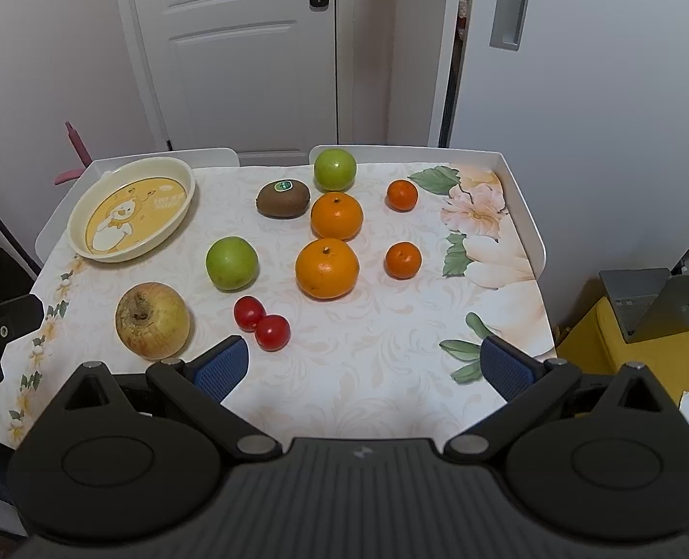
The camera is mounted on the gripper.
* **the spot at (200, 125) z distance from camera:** 135.2 cm
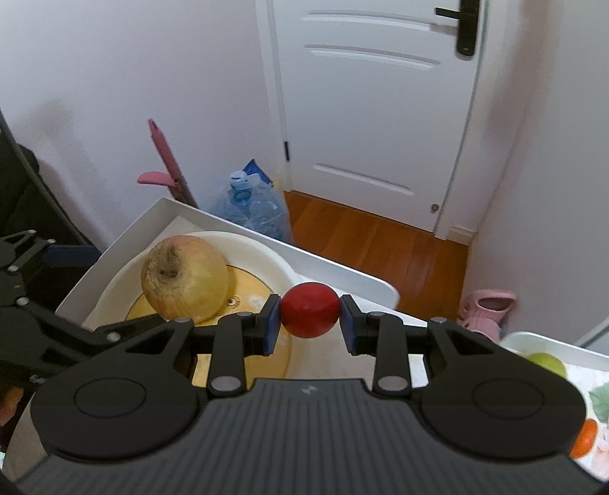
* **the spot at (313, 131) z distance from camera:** 118.7 cm
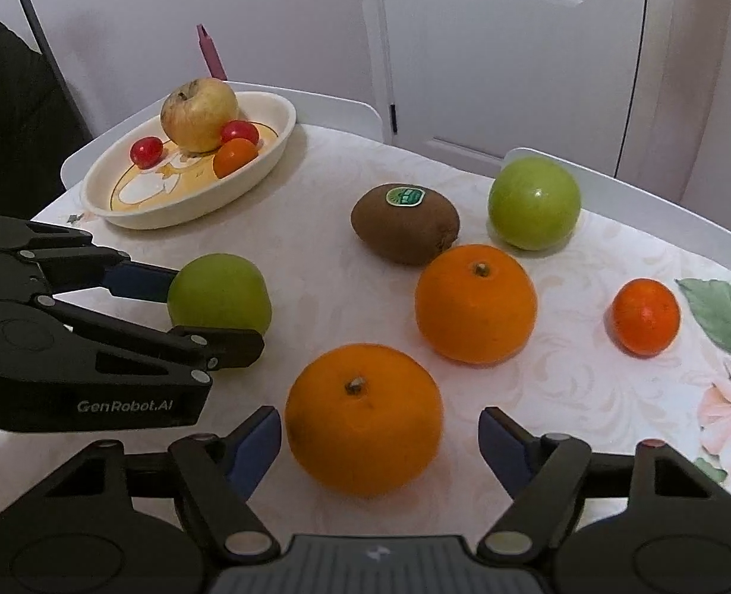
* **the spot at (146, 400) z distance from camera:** 12.1 cm
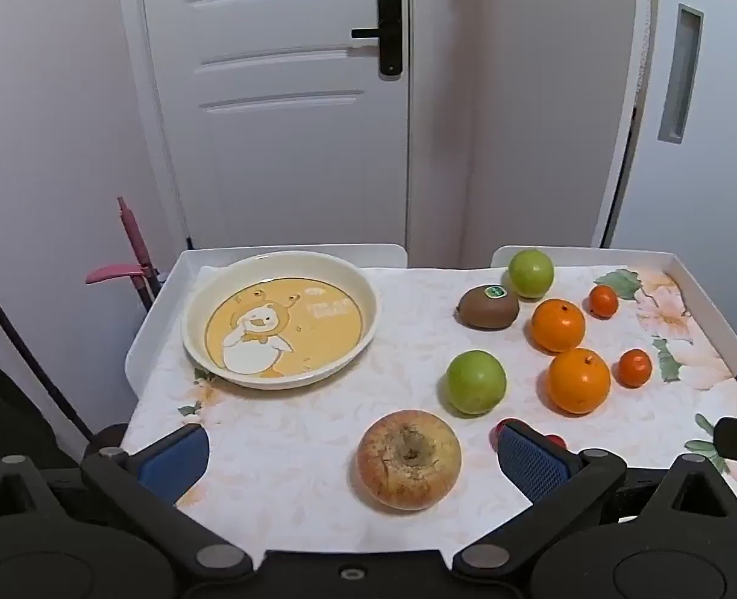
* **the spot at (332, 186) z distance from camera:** 140.8 cm
